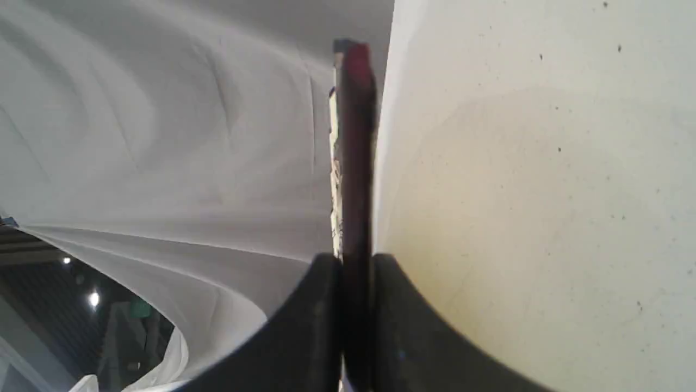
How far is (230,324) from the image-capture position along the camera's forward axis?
7.386 feet

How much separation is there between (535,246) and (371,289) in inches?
3.75

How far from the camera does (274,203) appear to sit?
66.18 inches

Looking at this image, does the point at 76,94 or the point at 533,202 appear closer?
the point at 533,202

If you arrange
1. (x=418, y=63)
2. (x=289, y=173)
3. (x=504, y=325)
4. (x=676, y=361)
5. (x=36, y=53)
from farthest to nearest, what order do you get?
1. (x=289, y=173)
2. (x=36, y=53)
3. (x=418, y=63)
4. (x=504, y=325)
5. (x=676, y=361)

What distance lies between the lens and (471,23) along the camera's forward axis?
0.720ft

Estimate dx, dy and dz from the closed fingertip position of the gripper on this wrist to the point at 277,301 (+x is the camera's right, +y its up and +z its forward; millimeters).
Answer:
(-328, -538, 2004)

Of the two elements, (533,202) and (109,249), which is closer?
(533,202)

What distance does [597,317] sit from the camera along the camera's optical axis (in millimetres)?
141

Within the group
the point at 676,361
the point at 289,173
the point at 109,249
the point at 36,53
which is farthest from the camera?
the point at 109,249

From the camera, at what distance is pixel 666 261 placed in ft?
0.374

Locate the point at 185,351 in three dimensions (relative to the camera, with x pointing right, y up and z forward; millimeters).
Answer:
(-826, -889, 2430)

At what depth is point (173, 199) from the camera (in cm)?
160.7

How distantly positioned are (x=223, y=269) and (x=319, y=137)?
78.4 centimetres

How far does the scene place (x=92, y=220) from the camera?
1658 millimetres

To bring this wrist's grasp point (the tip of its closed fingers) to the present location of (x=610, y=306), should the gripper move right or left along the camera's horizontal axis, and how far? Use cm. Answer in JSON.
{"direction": "right", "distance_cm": 7.0}

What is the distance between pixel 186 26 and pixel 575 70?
113.4cm

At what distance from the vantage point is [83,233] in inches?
67.35

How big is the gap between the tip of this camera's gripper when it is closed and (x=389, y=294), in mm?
31

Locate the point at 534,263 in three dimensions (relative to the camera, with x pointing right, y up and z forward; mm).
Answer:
(64, -32, 172)

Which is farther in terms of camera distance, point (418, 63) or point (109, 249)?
point (109, 249)

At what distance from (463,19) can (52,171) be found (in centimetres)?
155.4

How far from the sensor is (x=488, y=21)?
0.661ft

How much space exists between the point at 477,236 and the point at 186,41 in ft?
3.624

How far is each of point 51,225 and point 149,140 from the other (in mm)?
590

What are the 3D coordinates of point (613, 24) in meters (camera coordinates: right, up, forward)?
(0.067, 0.038, 0.128)

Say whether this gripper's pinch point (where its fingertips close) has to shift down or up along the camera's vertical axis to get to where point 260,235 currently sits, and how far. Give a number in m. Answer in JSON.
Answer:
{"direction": "down", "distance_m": 0.209}
